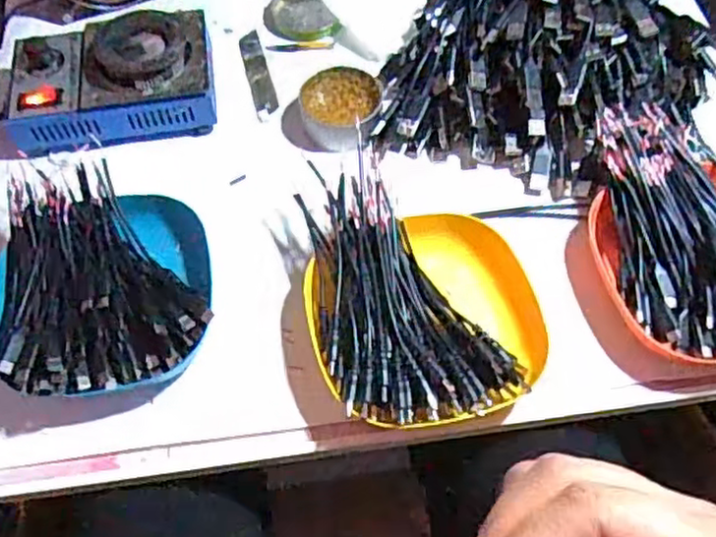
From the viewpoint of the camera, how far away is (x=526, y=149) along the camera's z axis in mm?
506

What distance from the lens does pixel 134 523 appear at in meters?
0.695

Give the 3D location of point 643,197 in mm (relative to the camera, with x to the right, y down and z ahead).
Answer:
(183, -46, 448)

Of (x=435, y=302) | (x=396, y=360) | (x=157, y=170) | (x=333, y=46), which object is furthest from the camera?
(x=333, y=46)

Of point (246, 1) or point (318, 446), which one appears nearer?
point (318, 446)

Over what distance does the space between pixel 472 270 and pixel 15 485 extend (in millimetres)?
310

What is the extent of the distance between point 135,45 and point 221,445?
11.86 inches

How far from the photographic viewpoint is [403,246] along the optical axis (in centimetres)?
45.3

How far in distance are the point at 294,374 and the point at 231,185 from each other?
158 mm

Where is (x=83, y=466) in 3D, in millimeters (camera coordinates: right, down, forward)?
(-166, 119, 421)

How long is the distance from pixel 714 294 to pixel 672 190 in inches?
2.90

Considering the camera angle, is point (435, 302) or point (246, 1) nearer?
point (435, 302)

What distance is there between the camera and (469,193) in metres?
0.516

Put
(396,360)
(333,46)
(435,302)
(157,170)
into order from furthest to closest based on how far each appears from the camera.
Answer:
(333,46) > (157,170) > (435,302) > (396,360)

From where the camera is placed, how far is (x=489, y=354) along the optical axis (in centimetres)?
41.2

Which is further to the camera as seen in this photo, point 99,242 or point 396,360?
point 99,242

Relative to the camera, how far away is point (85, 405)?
1.423 feet

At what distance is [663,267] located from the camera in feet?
1.426

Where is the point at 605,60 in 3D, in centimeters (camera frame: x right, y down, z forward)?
(17.4, -14.7, 49.3)

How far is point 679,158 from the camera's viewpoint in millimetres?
462

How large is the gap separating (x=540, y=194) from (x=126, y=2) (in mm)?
391

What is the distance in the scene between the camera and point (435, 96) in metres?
0.524

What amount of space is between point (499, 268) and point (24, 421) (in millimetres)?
313
